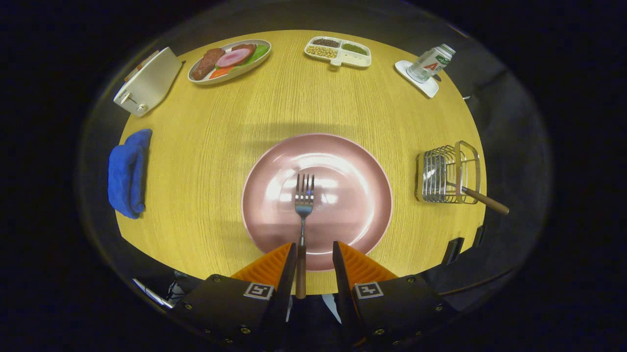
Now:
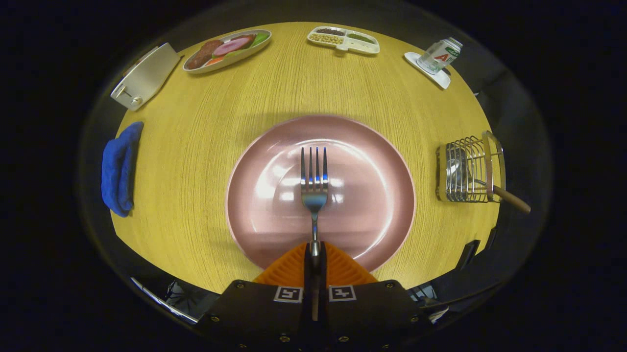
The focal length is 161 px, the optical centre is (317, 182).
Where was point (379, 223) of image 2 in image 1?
[362, 220]
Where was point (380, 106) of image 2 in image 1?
[367, 120]
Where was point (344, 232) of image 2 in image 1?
[334, 228]
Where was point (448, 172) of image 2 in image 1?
[425, 177]
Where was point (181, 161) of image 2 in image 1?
[195, 168]
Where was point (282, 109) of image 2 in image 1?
[283, 125]
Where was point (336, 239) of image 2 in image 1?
[328, 232]
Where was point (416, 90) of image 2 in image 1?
[402, 102]
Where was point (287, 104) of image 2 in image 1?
[287, 121]
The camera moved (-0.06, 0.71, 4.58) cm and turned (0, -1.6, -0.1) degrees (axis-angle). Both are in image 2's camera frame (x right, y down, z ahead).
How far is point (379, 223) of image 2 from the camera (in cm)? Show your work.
In image 1: (362, 220)
Lens distortion: too large to triangulate
Depth by eye ~ 17.4 cm
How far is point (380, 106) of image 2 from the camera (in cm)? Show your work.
In image 1: (367, 120)
Lens distortion: too large to triangulate
Depth by eye ~ 20.0 cm
